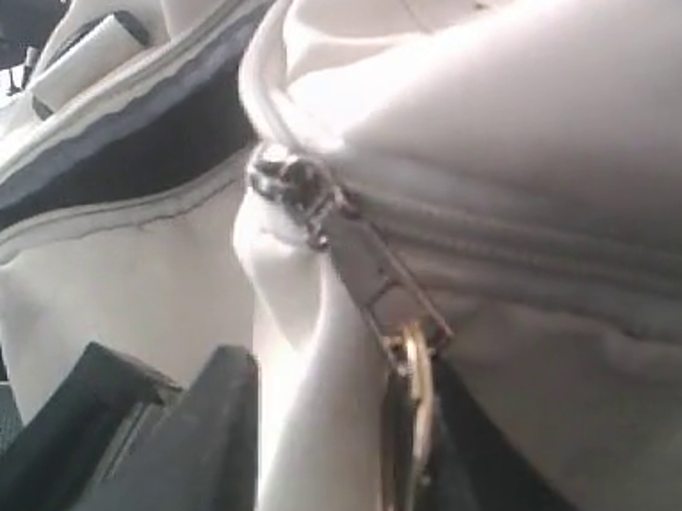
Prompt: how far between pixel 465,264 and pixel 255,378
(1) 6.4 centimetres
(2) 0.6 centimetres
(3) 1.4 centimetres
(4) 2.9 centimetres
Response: 4

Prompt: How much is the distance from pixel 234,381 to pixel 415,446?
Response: 2.2 centimetres

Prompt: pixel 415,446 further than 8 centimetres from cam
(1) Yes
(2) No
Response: 1

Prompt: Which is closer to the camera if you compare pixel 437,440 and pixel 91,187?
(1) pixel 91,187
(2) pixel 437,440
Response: 2

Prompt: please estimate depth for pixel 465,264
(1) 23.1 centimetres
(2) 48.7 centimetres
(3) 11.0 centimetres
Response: 3

